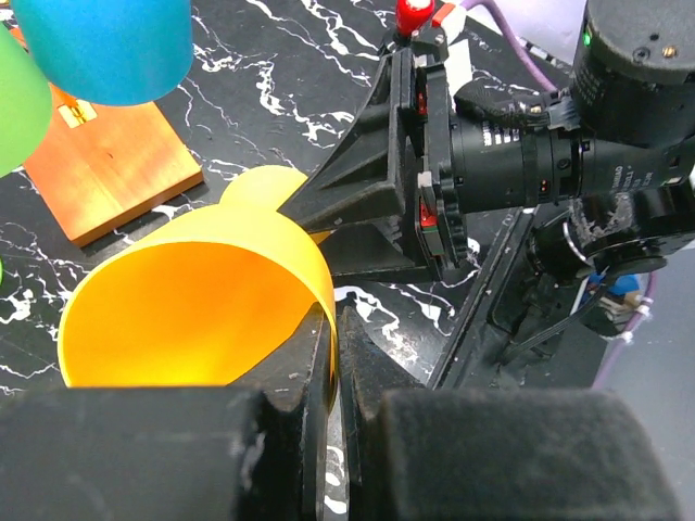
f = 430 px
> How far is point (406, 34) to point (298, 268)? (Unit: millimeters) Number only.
393
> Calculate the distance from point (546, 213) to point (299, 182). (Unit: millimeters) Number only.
287
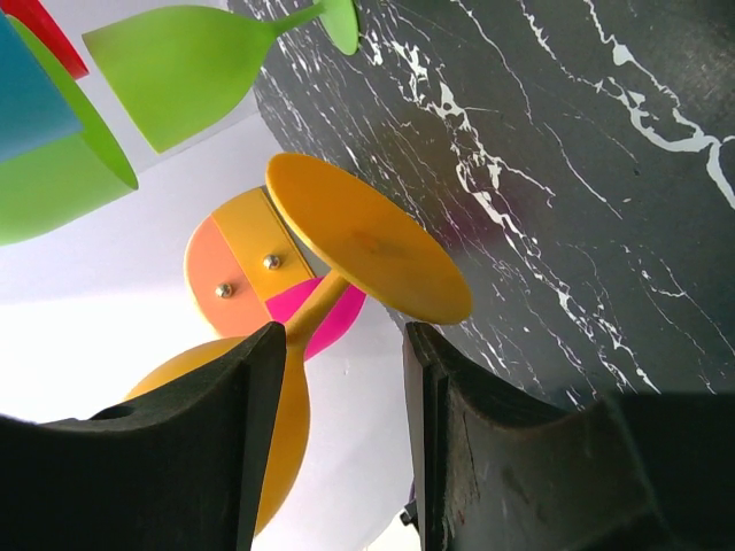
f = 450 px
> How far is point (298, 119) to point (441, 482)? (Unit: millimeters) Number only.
641
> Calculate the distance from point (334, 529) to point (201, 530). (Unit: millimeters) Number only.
830
